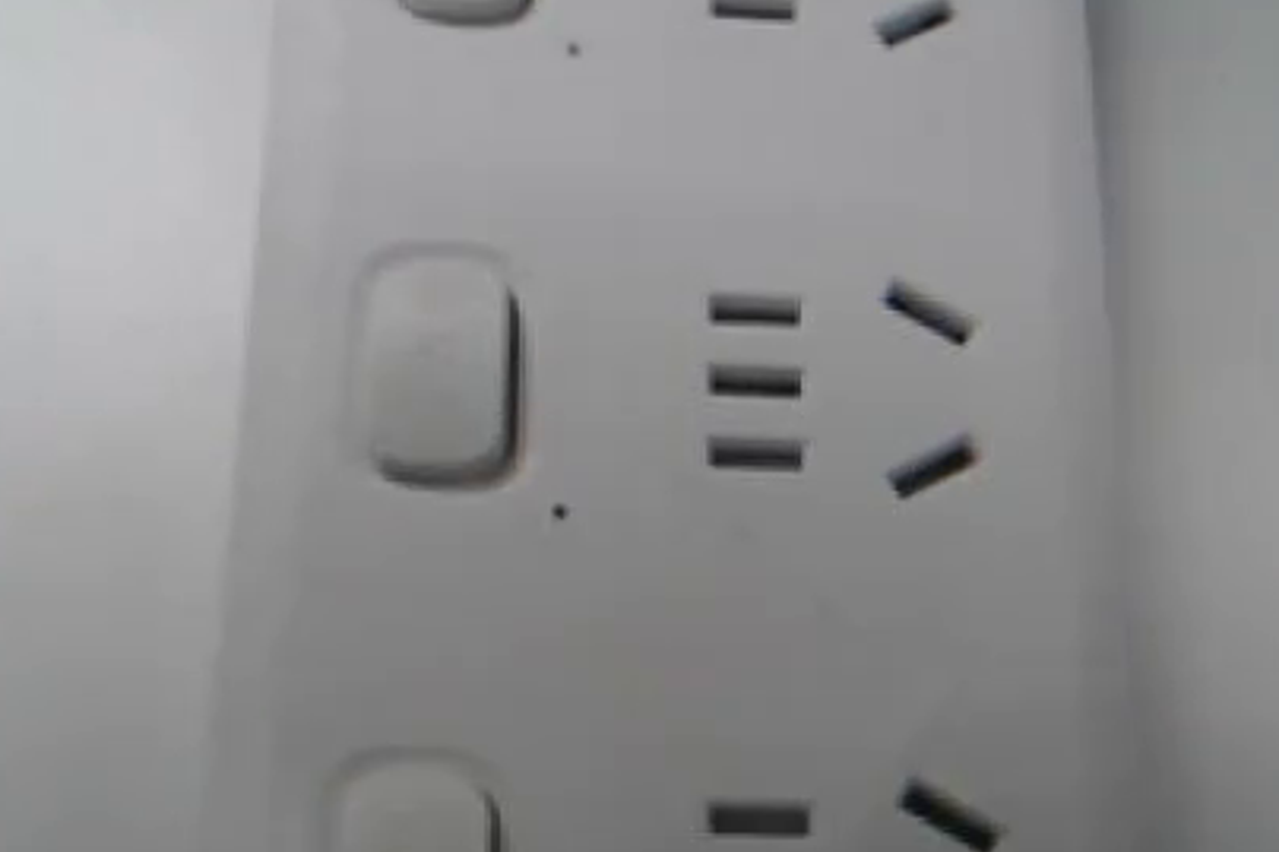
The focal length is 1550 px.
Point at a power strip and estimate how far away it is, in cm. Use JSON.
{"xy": [675, 657], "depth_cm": 11.2}
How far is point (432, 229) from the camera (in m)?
0.12
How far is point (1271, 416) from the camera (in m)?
0.16
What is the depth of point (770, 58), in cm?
12.6
